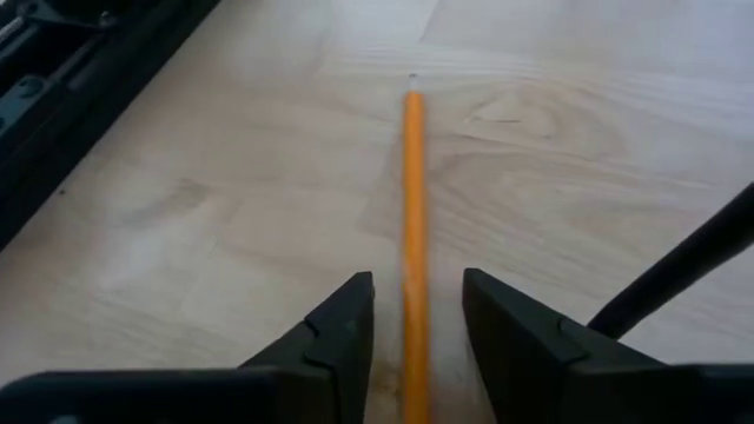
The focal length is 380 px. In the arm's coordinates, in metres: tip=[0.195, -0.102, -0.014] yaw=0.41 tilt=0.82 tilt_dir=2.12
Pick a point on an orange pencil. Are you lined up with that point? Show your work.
Orange pencil: pixel (411, 224)
Going straight down, the gripper lands at: (415, 283)
Offset right in the picture ≈ -0.001 m
Offset up in the picture ≈ 0.019 m
Picture right, in the arm's axes = (cos(yaw), sin(yaw)) = (cos(0.41), sin(0.41)) = (0.917, 0.399)
Picture up, in the arm's axes = (-sin(yaw), cos(yaw)) = (-0.399, 0.917)
Move = offset right · picture right + offset up · picture up = -0.001 · (0.917, 0.399) + 0.019 · (-0.399, 0.917) = (-0.008, 0.017) m
New position = tip + move = (0.195, -0.102) + (-0.008, 0.017) = (0.187, -0.085) m
Distance to move = √((-0.008)² + 0.017²) = 0.019 m
Lined up (within 0.02 m)? 0.019 < 0.02, so yes
